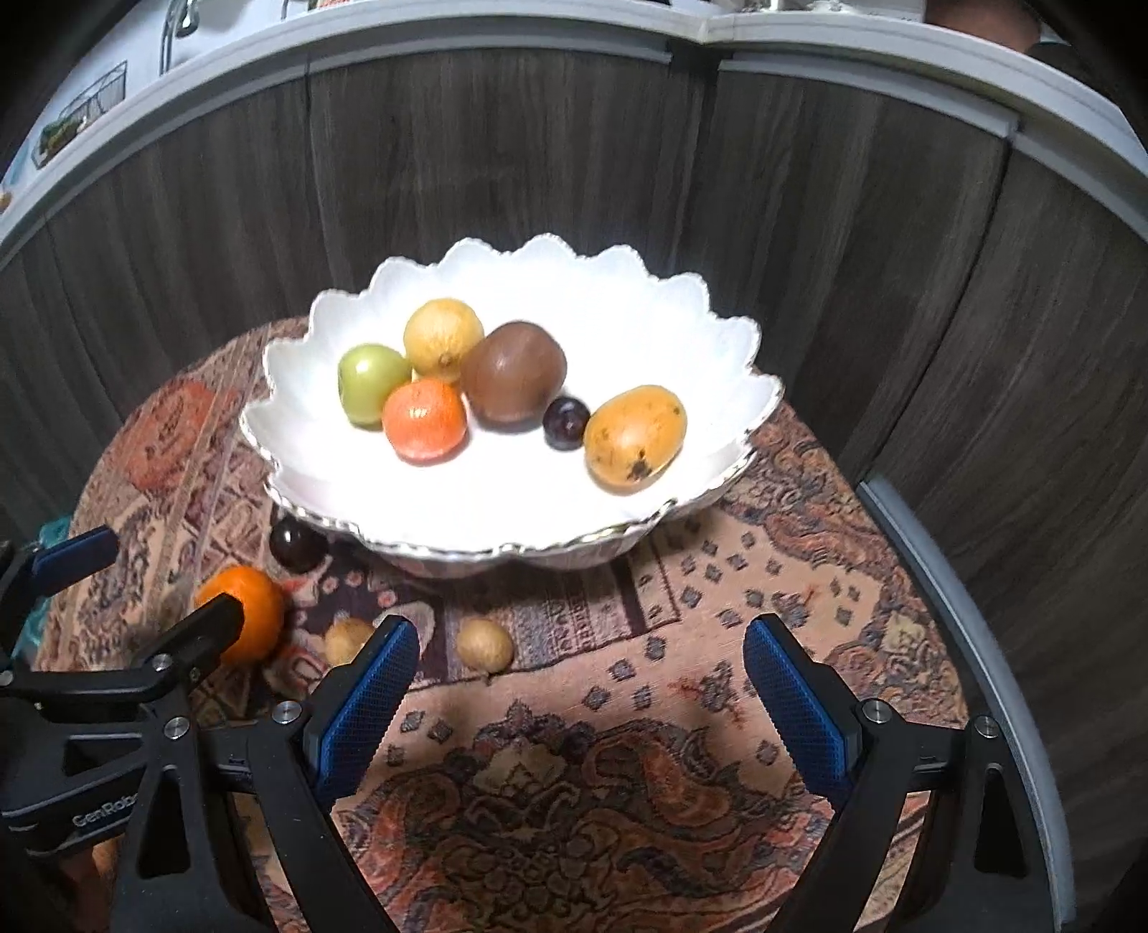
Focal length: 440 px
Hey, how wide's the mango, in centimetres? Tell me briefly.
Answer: roughly 6.0 cm
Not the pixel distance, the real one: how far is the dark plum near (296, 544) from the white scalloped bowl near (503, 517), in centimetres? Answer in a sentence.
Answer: I'd say 10.6 cm.
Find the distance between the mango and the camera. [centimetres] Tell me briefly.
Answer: Estimated at 20.4 cm.
